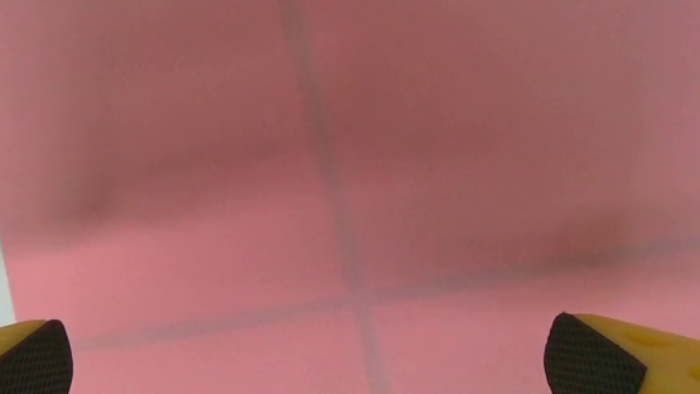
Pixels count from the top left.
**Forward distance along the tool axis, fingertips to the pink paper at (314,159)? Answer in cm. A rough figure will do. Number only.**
3

